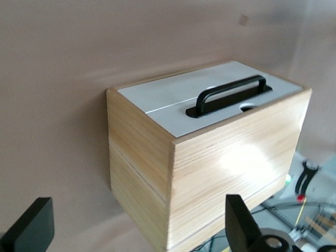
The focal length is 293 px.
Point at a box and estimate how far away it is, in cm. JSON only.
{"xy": [210, 155], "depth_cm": 44.8}
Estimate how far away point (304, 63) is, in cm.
97.0
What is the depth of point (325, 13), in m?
0.921
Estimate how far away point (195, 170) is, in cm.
43.8
